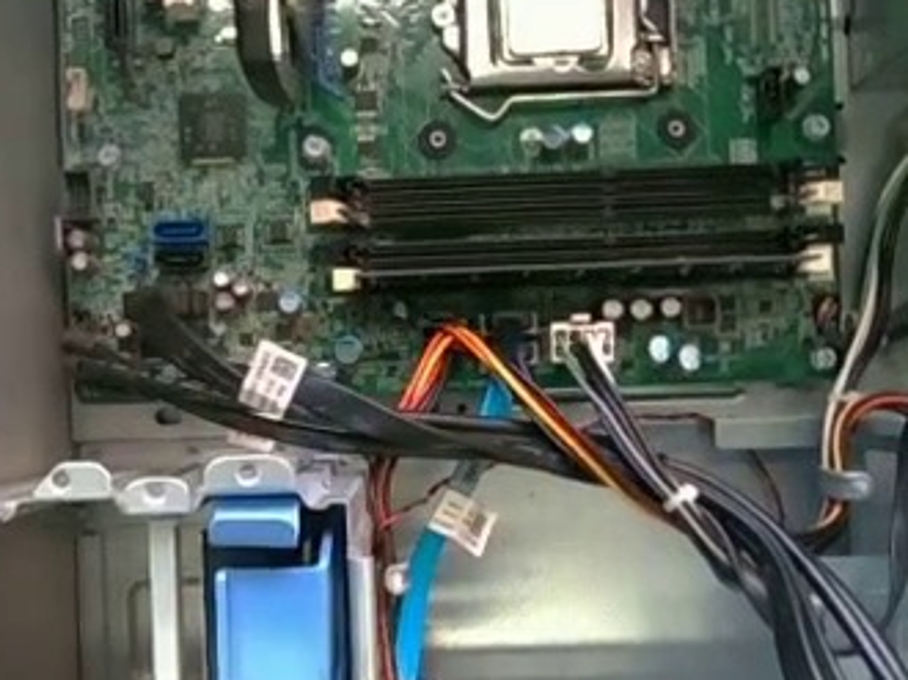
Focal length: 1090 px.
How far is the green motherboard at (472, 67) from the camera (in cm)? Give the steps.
True size ≈ 24.5 cm
Opposite edges: (61, 67), (832, 67)
Size in pixels = 832 − 61 = 771 px
Depth = focal length × true size / size in pixels = 1090 × 24.5 / 771 = 34.6 cm
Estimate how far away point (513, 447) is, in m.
0.293
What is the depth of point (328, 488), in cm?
22.3
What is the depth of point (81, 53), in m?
0.349
